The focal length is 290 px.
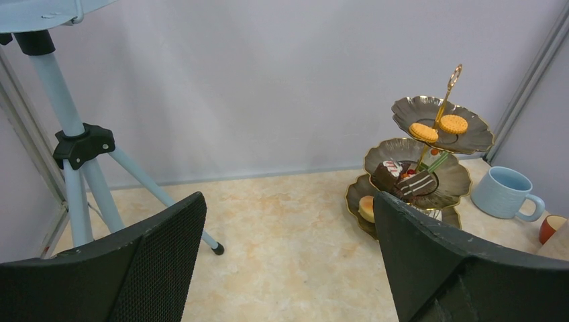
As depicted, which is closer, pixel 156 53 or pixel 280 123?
pixel 156 53

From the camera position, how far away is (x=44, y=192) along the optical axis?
62.5cm

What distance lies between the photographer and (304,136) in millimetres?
746

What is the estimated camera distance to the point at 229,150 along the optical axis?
2.379ft

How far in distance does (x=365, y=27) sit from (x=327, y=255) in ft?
1.571

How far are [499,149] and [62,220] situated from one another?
1201 mm

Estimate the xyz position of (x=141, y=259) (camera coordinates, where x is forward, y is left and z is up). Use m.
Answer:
(0.085, 0.044, -0.029)

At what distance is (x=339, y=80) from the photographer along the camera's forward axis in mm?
673

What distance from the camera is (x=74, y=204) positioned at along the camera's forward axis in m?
0.316

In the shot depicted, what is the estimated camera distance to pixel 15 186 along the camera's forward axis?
54.2cm

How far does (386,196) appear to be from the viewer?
5.30 inches

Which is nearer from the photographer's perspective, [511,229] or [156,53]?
[156,53]

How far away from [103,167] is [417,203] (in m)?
0.690

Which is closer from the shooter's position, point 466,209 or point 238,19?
point 238,19

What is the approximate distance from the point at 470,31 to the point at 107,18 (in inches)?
29.97

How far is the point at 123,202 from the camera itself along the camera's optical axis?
0.656 m

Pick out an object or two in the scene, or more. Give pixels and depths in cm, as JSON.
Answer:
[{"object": "cake slices", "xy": [419, 184], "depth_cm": 53.6}, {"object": "tripod", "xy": [80, 147], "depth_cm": 31.0}, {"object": "small orange-brown cup", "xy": [551, 228], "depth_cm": 59.9}]

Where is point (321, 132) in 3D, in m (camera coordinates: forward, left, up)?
(0.749, -0.082, 0.074)
